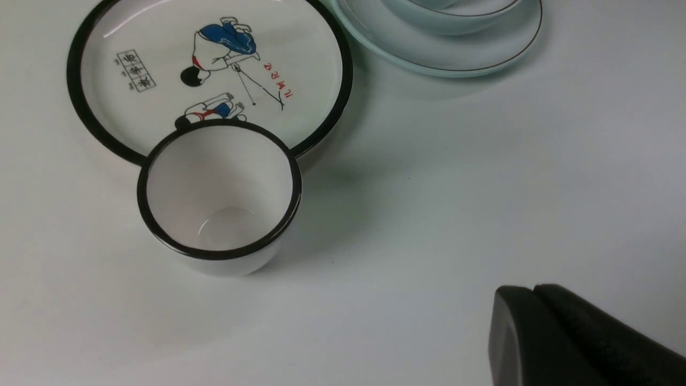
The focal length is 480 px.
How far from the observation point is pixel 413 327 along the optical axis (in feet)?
0.953

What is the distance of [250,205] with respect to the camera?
299mm

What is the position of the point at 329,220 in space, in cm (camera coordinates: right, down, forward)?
(-0.9, 1.8, 31.5)

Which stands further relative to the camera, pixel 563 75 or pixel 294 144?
pixel 563 75

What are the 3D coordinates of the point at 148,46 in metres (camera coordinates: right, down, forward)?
(-0.139, -0.105, 0.351)

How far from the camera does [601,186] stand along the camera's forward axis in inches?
13.99

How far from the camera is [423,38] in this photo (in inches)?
15.24

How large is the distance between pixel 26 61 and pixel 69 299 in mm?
179

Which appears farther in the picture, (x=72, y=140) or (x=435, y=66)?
(x=435, y=66)

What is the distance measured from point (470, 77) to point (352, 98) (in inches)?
3.93

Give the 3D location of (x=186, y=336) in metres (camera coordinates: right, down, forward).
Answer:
(-0.087, 0.080, 0.272)

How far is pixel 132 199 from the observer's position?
0.305 m

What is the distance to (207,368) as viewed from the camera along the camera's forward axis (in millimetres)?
266

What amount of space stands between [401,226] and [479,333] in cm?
8.2

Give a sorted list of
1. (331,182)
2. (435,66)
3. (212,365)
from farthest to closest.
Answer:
(435,66) → (331,182) → (212,365)

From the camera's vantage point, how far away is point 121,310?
0.274m

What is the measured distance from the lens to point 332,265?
0.988ft

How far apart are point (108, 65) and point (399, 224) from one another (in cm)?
22.7

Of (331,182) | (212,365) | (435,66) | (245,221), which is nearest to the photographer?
(212,365)

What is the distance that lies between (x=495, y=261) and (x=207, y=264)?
7.39 inches

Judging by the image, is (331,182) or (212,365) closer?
(212,365)

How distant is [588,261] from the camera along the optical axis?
32.6cm

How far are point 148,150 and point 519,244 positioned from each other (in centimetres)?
24.9
